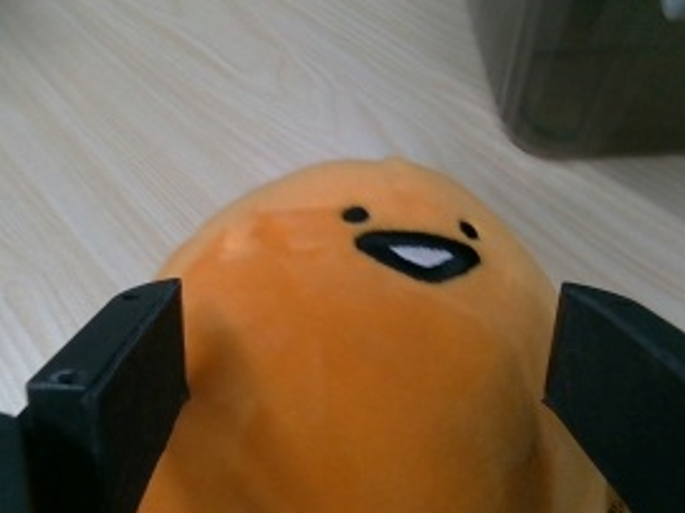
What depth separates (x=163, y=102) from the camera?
29.3 cm

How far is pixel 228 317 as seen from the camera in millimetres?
116

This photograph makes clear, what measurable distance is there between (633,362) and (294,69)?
0.863ft

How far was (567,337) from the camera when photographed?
0.09 meters

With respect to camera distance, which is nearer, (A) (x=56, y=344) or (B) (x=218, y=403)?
(B) (x=218, y=403)

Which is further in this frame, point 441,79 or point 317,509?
point 441,79

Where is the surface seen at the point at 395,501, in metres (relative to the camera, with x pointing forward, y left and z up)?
(0.091, -0.009, -0.041)

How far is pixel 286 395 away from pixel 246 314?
0.075ft

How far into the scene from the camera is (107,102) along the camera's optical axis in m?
0.29

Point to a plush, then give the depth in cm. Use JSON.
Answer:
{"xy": [372, 350], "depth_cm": 10.7}

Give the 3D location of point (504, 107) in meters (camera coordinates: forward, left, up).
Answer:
(0.264, -0.075, 0.070)

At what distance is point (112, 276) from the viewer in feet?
0.76

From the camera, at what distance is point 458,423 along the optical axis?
0.10 m

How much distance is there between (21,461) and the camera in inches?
2.16

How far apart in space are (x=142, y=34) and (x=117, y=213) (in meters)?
0.14

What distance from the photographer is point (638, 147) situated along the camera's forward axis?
0.26 m

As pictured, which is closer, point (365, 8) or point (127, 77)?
point (127, 77)

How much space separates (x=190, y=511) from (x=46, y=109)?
0.890 feet
